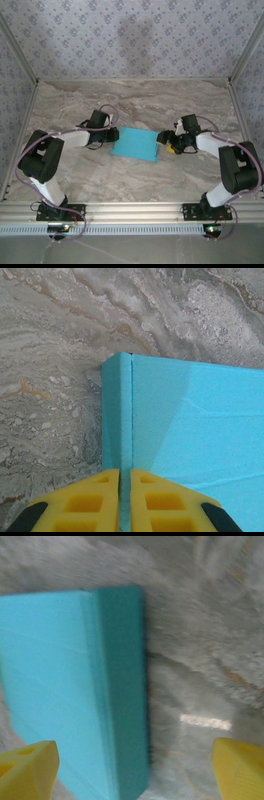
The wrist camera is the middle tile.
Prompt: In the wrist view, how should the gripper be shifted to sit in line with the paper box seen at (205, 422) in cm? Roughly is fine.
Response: Right: 4 centimetres, then up: 1 centimetre.

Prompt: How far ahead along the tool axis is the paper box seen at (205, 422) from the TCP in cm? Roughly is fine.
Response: 3 centimetres.

